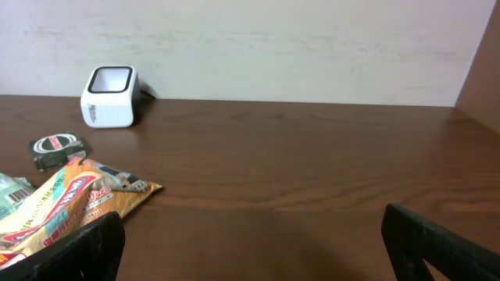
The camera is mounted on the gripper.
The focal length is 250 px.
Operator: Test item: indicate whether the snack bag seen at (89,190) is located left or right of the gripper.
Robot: Left.
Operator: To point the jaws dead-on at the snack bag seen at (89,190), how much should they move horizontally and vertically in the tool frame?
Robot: Left: 17.6 cm and down: 9.5 cm.
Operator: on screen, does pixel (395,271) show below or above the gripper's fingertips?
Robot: Below.
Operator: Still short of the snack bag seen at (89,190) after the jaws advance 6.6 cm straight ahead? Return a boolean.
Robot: True
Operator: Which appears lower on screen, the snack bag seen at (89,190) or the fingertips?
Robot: The fingertips.
